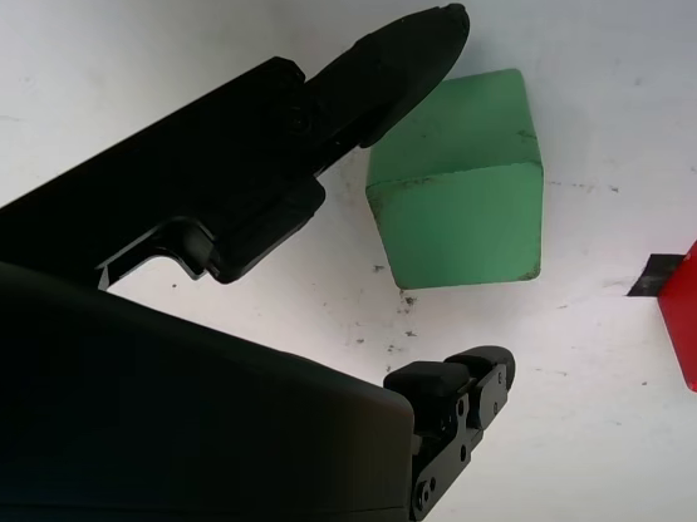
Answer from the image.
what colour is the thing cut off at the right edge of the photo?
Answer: it's red.
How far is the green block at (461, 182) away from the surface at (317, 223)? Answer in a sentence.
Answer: The estimated distance from the surface at (317, 223) to the green block at (461, 182) is 0.101 metres.
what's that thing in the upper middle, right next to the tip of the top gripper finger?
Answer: it's a block.
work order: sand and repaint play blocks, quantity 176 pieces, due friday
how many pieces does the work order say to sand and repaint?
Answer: 176 pieces
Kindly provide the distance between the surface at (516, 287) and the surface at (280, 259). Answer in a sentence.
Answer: distance from the surface at (516, 287) to the surface at (280, 259) is roughly 0.113 metres
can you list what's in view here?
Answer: there's a block, part of another object at the right edge, a small dark patch beside it, and a black gripper over a pale, scuffed surface.
